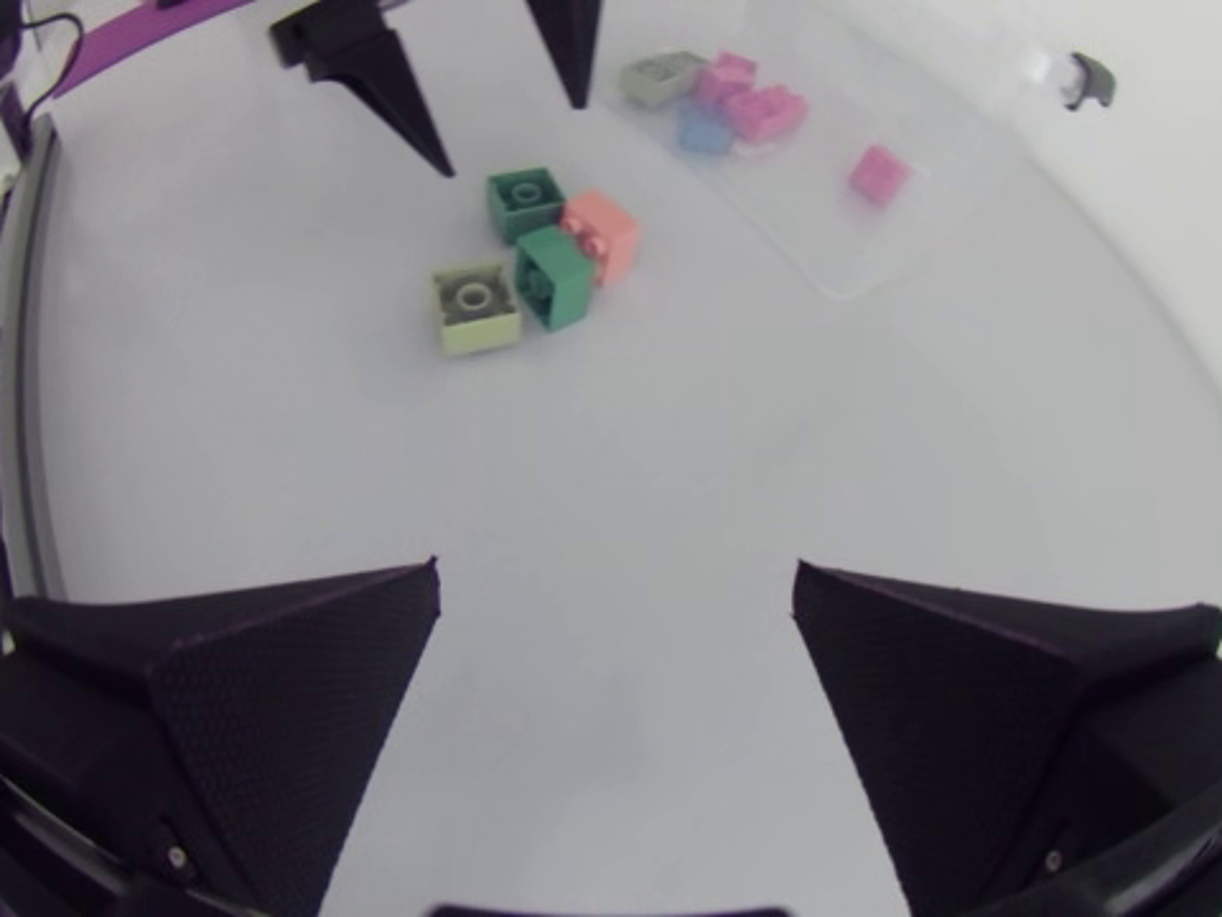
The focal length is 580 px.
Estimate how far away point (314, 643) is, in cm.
6.2
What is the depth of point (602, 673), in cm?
18.5
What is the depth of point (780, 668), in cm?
19.6
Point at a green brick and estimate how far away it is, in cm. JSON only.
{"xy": [553, 266], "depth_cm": 22.6}
